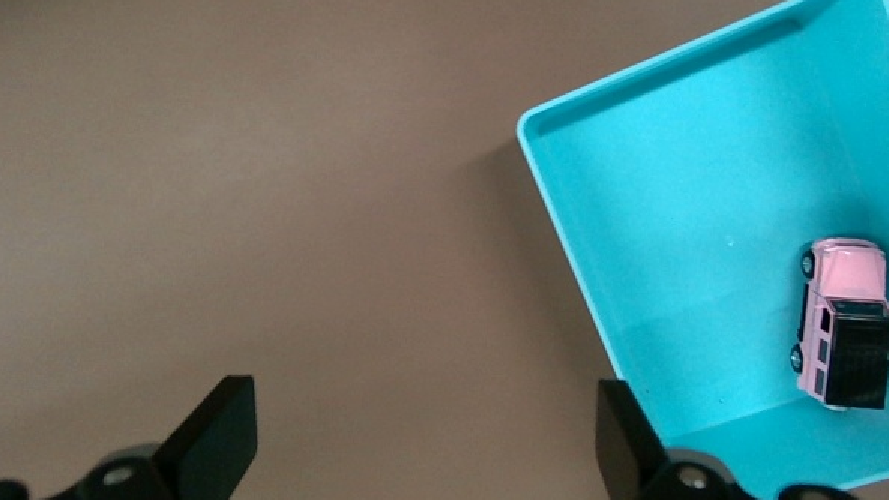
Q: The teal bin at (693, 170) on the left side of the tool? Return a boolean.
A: False
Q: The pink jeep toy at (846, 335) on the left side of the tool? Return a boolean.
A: False
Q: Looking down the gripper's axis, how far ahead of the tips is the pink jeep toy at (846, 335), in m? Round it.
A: Approximately 0.25 metres.
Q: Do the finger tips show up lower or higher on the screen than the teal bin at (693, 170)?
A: Lower.
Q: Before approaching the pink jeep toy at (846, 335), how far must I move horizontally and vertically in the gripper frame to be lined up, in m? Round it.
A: 0.29 metres right and 0.08 metres down.
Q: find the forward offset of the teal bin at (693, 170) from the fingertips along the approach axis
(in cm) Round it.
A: Approximately 32 centimetres.
